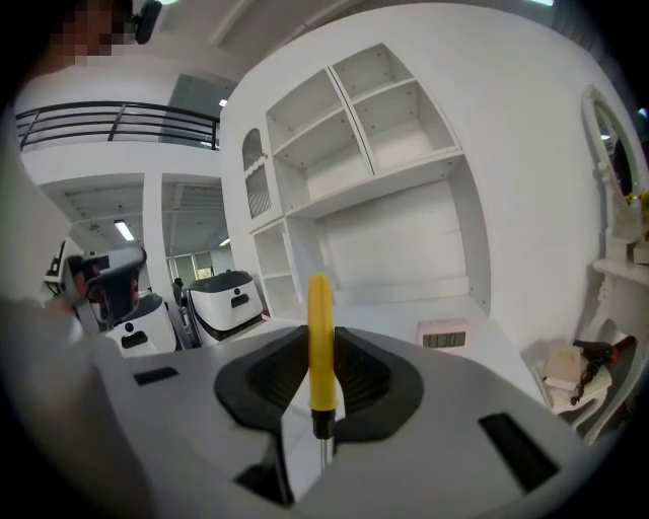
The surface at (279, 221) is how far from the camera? 0.676 metres.
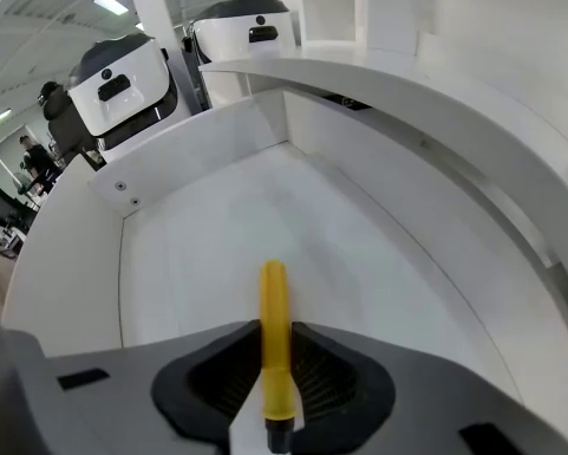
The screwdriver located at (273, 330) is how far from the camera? 0.102 metres.
